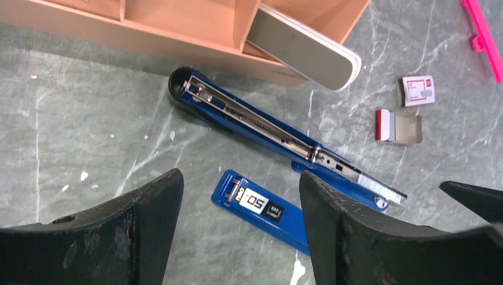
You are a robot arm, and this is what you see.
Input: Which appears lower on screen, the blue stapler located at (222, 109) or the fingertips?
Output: the fingertips
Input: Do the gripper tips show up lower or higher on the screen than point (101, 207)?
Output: higher
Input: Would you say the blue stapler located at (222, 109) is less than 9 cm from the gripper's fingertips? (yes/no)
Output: yes
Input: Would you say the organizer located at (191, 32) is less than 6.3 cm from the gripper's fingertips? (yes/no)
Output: no
